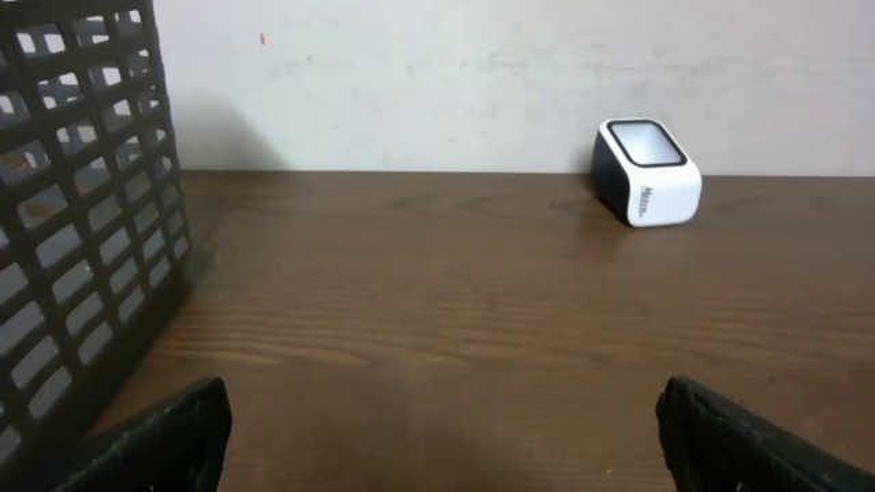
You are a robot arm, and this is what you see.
Operator: How far apart are the jaw tips and the grey slotted basket at (96, 238)? Tell me briefly.
Robot: Measured at the fingertips, my distance to the grey slotted basket at (96, 238) is 26 centimeters.
